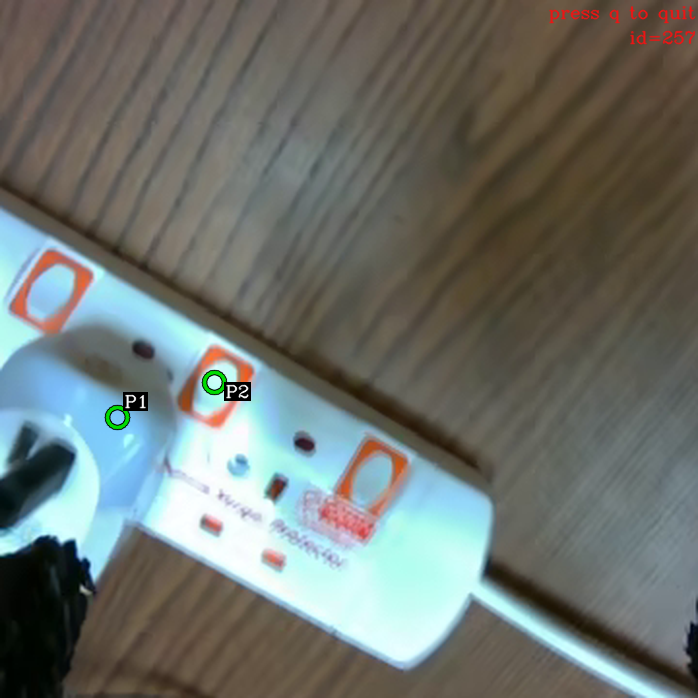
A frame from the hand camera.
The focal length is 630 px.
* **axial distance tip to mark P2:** 93 millimetres
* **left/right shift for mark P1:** left 69 millimetres
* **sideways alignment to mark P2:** left 55 millimetres
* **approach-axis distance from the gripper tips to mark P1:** 61 millimetres
